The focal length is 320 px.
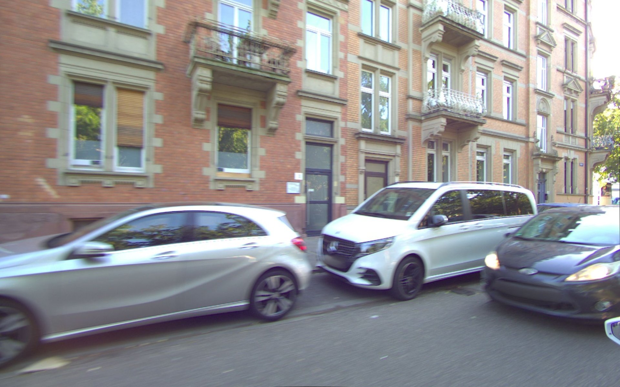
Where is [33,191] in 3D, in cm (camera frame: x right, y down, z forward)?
(-631, -10, 719)

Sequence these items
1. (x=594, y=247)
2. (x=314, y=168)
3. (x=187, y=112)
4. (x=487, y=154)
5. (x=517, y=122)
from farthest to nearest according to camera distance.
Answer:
(x=517, y=122), (x=487, y=154), (x=314, y=168), (x=187, y=112), (x=594, y=247)

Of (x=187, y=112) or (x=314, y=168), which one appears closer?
(x=187, y=112)

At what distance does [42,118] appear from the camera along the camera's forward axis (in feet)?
23.9

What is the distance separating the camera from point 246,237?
4011 mm

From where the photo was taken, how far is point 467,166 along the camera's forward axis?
14.9 meters

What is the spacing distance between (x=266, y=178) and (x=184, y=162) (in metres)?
2.48

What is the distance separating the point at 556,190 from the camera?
19.3 meters

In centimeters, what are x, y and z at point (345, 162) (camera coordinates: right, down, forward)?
(119, -116, 1155)

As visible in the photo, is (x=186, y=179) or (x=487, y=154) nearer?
(x=186, y=179)

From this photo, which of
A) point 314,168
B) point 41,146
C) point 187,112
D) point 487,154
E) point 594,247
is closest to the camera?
point 594,247

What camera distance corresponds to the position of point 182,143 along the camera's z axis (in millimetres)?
8798

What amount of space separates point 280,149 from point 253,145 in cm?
90

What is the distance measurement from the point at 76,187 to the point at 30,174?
0.88m

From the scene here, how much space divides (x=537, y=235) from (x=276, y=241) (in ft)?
13.0

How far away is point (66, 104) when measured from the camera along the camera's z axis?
24.8ft

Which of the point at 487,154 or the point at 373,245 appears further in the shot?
the point at 487,154

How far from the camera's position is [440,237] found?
5.42m

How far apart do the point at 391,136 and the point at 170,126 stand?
7.84 m

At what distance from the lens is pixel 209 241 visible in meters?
3.76

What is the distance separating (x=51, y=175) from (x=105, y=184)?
108 centimetres

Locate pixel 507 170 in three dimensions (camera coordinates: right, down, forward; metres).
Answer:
(10.64, -1.35, 17.30)

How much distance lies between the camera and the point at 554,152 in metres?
19.3
